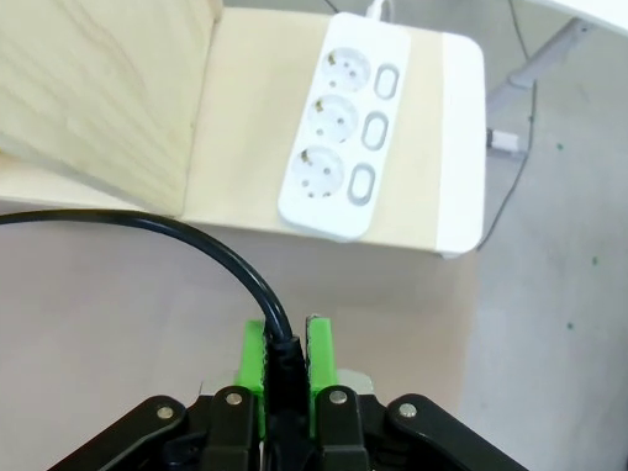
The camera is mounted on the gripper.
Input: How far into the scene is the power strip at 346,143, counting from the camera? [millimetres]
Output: 320 mm.
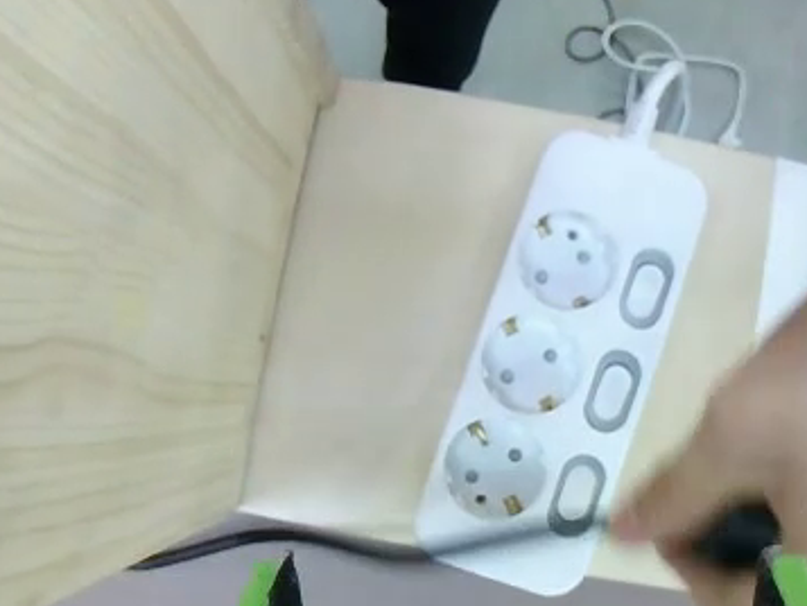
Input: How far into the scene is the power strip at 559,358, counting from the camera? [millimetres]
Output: 309 mm.
